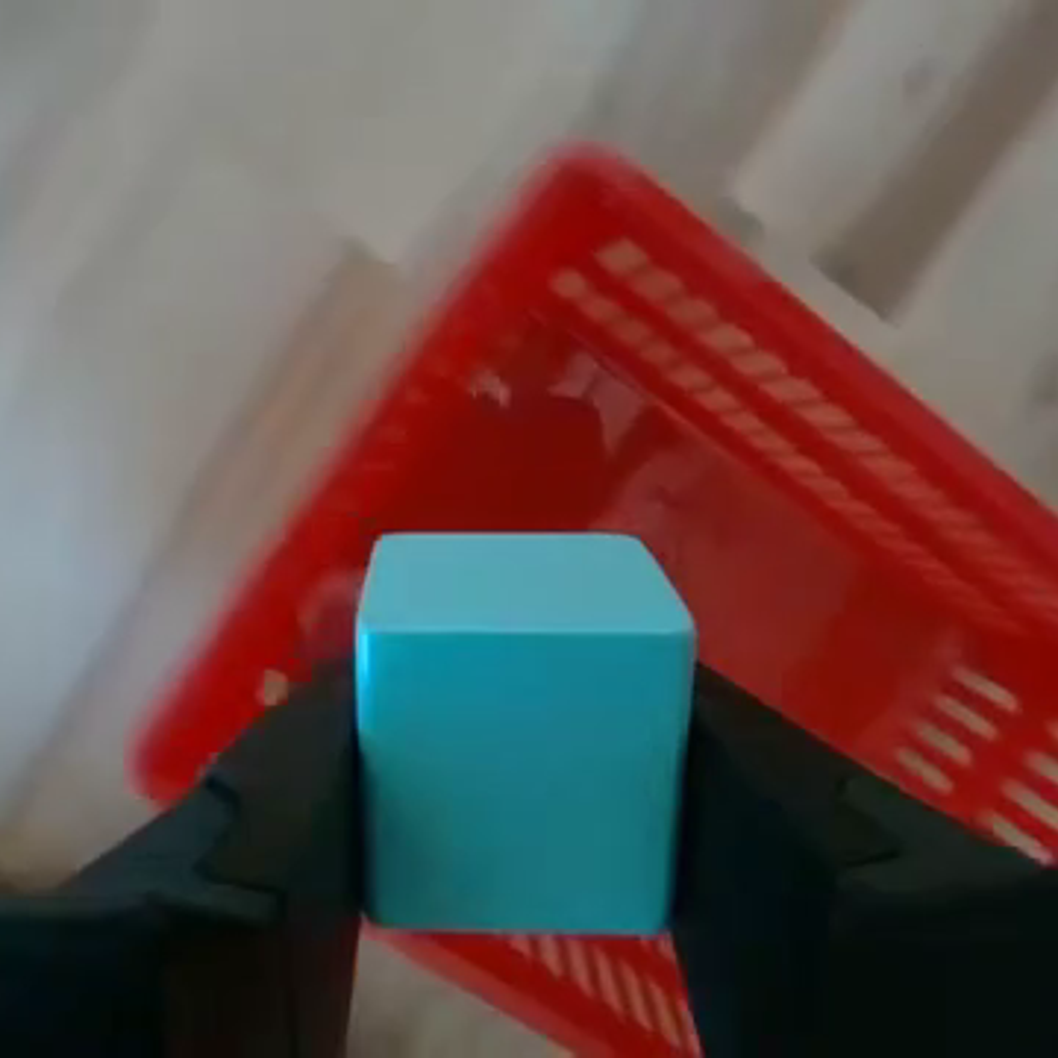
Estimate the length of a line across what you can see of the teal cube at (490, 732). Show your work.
True span ≈ 2.9 cm
Endpoints: (355, 730), (684, 735)
Apparent span = √((684 − 355)² + (735 − 730)²) = 329 px
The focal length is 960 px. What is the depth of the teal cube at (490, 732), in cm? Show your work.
Distance from the camera = focal length × true span ÷ apparent span = 960 × 2.9 ÷ 329 = 8.5 cm
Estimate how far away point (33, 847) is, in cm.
20.7
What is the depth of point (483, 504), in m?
0.19
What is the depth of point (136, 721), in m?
0.20
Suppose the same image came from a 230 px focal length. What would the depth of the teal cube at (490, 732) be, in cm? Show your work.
Distance from the camera = focal length × true span ÷ apparent span = 230 × 2.9 ÷ 329 = 2.0 cm
